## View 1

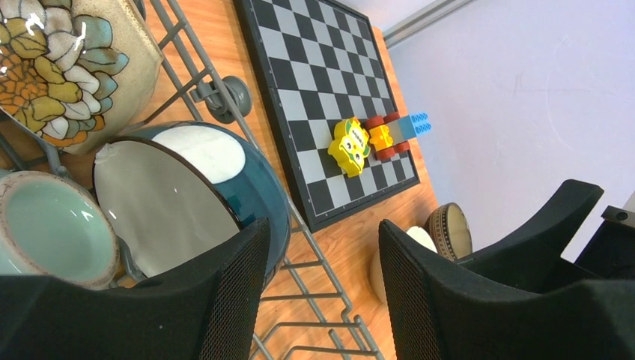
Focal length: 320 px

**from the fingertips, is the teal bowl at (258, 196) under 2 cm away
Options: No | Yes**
No

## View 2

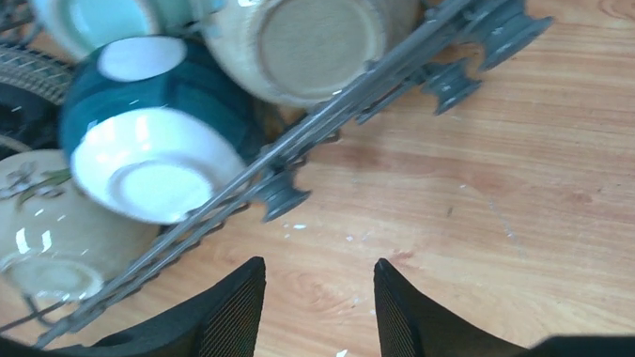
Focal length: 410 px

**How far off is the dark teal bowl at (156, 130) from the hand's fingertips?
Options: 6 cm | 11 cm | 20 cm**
11 cm

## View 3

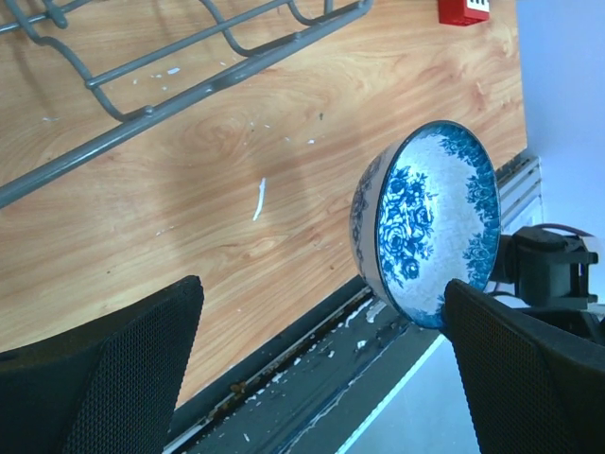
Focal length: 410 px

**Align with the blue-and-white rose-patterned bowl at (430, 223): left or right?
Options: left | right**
right

